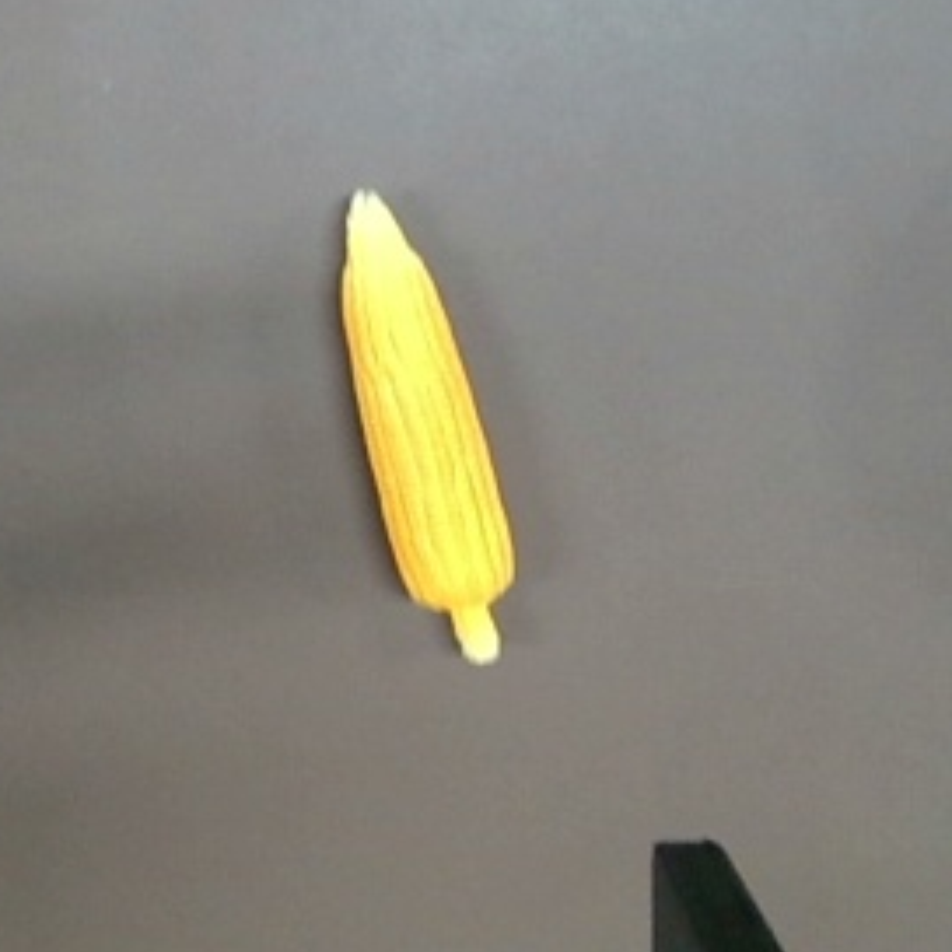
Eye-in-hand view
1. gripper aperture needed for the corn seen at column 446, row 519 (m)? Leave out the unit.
0.048
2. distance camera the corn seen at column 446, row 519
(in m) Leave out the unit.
0.561
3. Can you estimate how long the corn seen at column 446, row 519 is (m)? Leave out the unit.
0.214
